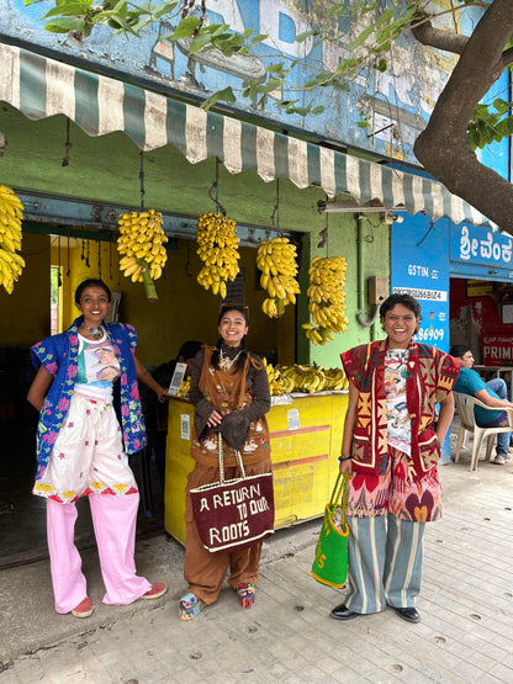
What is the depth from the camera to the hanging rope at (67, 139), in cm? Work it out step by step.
Edge pixels: (70, 120), (65, 167)
Real span parallel to the image plane ≈ 34.8 cm
Apparent span = √((70 - 65)² + (167 - 120)²) = 47 px
Focal length ≈ 490 px
Distance = focal length · real span / apparent span = 490 · 34.8 / 47 = 362.8 cm
